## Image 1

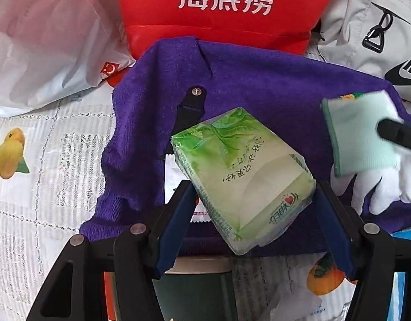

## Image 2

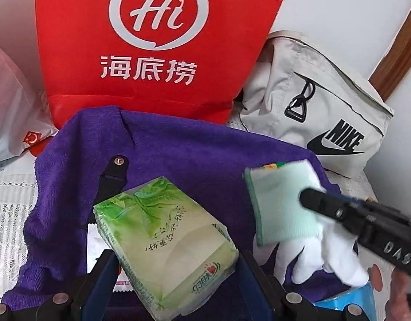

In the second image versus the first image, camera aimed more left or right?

right

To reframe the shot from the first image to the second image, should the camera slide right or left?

right

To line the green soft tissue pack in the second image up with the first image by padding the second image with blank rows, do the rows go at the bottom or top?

bottom

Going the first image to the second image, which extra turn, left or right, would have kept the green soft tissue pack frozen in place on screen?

left

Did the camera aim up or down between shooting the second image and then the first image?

down

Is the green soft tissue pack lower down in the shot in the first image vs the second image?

no

